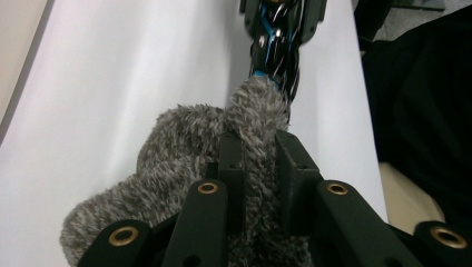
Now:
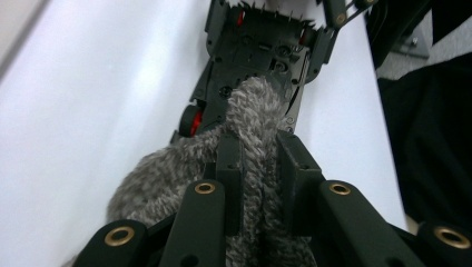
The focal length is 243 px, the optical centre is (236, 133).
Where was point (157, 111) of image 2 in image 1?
[158, 95]
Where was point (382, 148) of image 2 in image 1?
[360, 111]
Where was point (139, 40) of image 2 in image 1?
[136, 32]
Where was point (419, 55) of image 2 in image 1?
[433, 8]
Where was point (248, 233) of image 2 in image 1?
moved
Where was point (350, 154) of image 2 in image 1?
[330, 119]
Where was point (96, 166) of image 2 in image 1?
[112, 146]
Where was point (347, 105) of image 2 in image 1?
[329, 74]
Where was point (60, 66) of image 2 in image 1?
[71, 63]
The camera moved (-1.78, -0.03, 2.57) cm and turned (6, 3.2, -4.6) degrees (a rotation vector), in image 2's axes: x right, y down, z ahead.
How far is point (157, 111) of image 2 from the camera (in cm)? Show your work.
In image 1: (158, 95)
Lens distortion: small
Without the rotation = (158, 95) rotated by (-6, -3.2, 4.6) degrees = (146, 114)
Parallax in x = 146 - 157 = -11 px
Pixels from centre = 146 - 236 = -90 px
Depth = (focal length * move right - pixels from centre * move ahead) / parallax = (243 * (-1.78) - (-90) * 2.57) / (-11) = (-432.54 - (-231.3)) / (-11) = -201.24 / (-11) = 18.3 cm
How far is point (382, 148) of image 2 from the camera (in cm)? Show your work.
In image 1: (360, 111)
Lens distortion: small
Without the rotation = (360, 111) rotated by (-6, -3.2, 4.6) degrees = (343, 146)
Parallax in x = 343 - 382 = -39 px
Pixels from centre = 343 - 236 = 107 px
Depth = (focal length * move right - pixels from centre * move ahead) / parallax = (243 * (-1.78) - 107 * 2.57) / (-39) = (-432.54 - 274.99) / (-39) = -707.53 / (-39) = 18.1 cm
